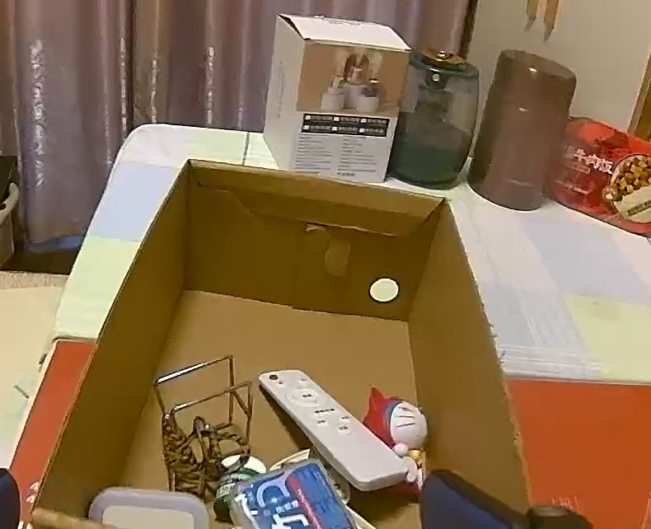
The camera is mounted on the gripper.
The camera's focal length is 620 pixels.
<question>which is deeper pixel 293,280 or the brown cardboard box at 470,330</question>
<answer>I'd go with pixel 293,280.</answer>
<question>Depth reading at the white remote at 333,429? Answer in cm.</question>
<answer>39.4cm from the camera.</answer>
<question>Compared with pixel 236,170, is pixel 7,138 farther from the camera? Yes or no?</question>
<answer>Yes</answer>
